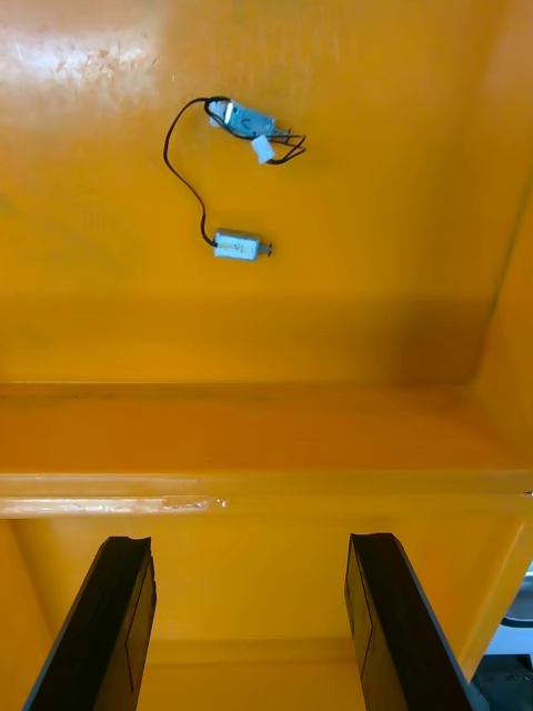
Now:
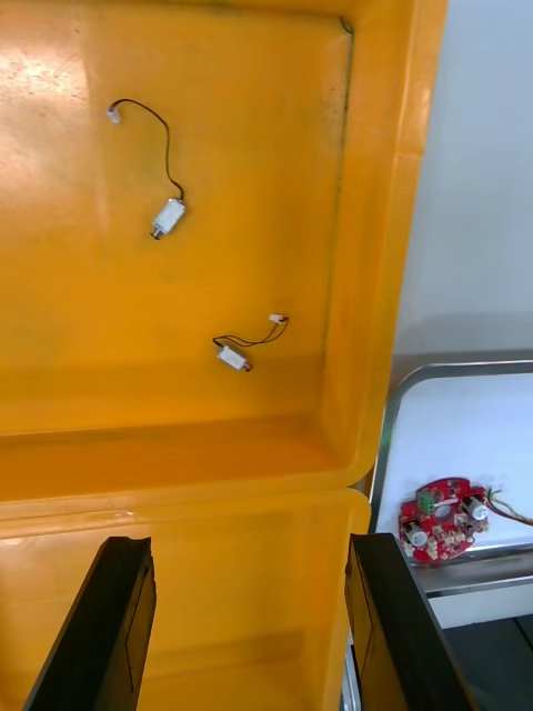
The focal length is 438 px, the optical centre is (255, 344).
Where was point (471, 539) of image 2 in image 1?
out of view
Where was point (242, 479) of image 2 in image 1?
[377, 467]
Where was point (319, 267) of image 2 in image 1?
[514, 168]
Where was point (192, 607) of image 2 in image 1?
[272, 596]
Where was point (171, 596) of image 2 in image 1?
[249, 582]
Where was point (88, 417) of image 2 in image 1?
[168, 364]
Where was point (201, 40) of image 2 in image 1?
out of view
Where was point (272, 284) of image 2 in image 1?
[439, 193]
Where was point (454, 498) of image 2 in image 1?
out of view
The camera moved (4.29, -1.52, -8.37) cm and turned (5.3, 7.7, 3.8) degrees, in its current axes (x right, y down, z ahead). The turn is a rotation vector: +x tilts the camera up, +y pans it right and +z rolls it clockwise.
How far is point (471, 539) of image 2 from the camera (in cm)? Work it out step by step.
Match in image 1: out of view, so can't triangulate
Depth ~ 42.3 cm
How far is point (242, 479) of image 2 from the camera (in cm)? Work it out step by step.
Match in image 1: (377, 467)
Lens distortion: small
Corrected for the turn = (377, 467) rotated by (-5.3, -7.7, -3.8) degrees = (327, 501)
Disparity in x = 327 - 242 = 85 px
Pixels from centre = 327 - 255 = 72 px
Depth = (focal length * move right - pixels from centre * move ahead) / disparity = (438 * 4.29 - 72 * (-8.37)) / 85 = (1879.02 - (-602.64)) / 85 = 2481.66 / 85 = 29.2 cm
